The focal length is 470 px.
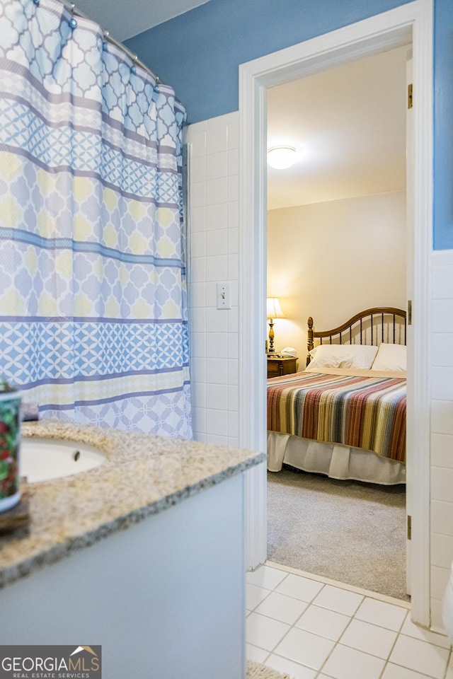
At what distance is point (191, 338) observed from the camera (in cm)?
223

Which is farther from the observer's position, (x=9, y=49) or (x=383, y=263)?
(x=383, y=263)

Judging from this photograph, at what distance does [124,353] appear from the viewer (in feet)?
6.15

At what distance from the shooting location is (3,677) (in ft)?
1.81

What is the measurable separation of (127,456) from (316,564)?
67.5 inches

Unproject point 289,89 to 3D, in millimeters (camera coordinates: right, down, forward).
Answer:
(403, -1592, 3016)

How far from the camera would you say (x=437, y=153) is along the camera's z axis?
1661 mm

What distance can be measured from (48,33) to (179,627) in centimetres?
174

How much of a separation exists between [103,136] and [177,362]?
3.10 feet

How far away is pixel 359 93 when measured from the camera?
10.0ft

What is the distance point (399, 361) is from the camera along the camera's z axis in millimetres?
4582

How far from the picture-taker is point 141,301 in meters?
1.95

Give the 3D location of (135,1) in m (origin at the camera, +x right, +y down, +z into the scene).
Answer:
(-0.42, -1.55, 2.17)

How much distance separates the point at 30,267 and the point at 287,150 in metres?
2.97

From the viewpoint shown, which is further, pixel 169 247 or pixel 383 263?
pixel 383 263

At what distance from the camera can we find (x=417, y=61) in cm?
167

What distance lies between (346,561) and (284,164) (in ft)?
10.3

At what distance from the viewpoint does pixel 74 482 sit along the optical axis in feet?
2.03

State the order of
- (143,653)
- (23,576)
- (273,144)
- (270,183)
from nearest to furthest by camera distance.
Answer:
1. (23,576)
2. (143,653)
3. (273,144)
4. (270,183)

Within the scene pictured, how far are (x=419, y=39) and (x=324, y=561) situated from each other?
2.14 m

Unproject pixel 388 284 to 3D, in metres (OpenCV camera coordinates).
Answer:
(1.74, -0.59, 5.11)

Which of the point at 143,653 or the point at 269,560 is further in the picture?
the point at 269,560

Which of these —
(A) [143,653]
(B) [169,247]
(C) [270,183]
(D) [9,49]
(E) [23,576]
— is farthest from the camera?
(C) [270,183]
